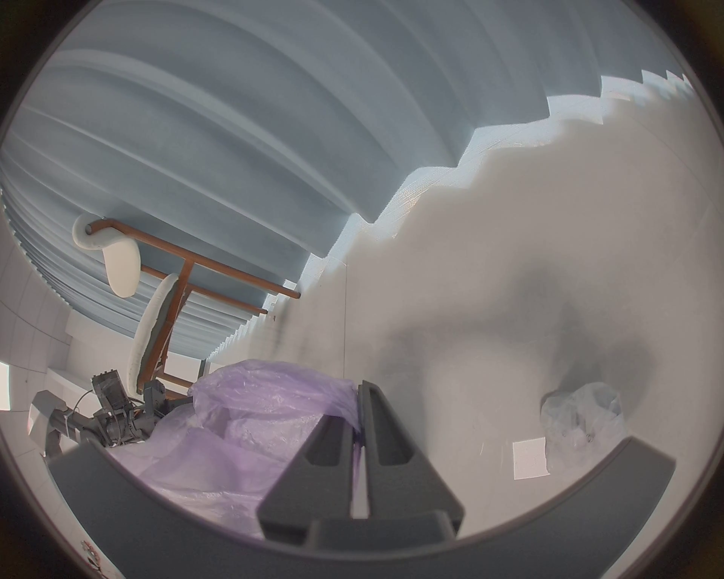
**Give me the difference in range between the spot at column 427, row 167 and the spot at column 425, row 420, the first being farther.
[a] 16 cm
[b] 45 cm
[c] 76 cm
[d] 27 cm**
a

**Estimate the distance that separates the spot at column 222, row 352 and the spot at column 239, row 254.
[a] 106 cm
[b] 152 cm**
b

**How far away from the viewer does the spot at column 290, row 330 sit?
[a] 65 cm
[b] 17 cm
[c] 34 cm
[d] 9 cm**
a

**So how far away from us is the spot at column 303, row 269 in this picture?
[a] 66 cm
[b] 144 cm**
a

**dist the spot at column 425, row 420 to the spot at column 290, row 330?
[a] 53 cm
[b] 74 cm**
a

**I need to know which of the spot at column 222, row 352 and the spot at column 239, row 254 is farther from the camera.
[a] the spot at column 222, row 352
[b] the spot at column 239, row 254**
a

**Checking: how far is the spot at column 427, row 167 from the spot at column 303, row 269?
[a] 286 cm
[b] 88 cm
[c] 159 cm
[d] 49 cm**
d

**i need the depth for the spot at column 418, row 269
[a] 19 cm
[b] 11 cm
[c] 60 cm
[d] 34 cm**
d

